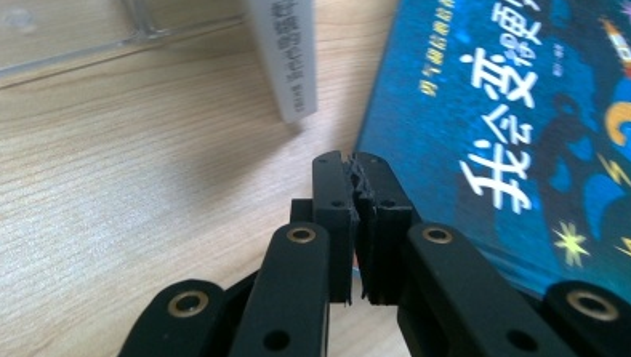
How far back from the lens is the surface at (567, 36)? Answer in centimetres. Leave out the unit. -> 21
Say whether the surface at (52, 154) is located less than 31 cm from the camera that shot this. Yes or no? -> Yes
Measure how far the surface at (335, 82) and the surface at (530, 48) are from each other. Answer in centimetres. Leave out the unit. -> 12
